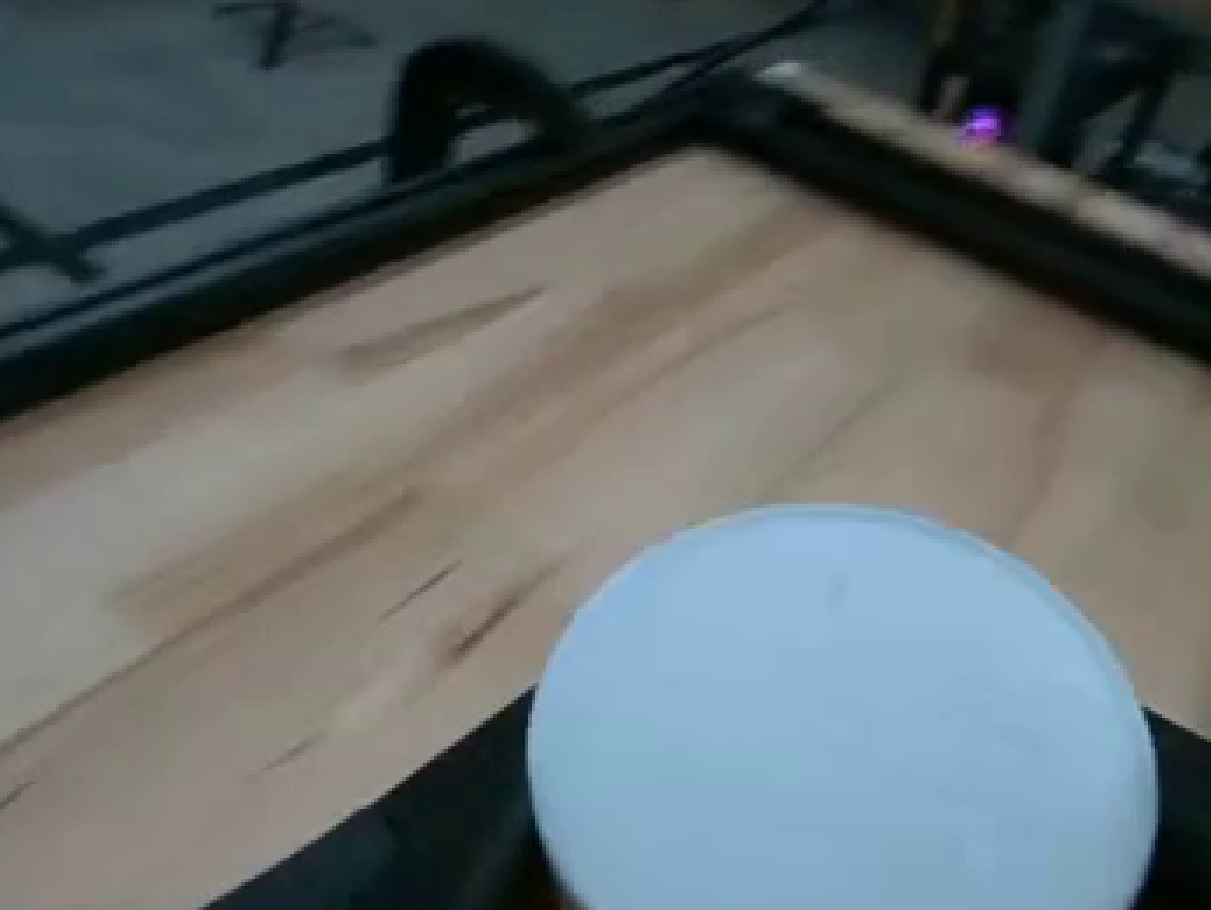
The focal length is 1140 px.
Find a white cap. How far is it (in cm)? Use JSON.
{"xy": [841, 764], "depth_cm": 7.9}
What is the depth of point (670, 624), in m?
0.087
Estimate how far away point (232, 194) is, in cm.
224.7
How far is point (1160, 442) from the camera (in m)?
0.469
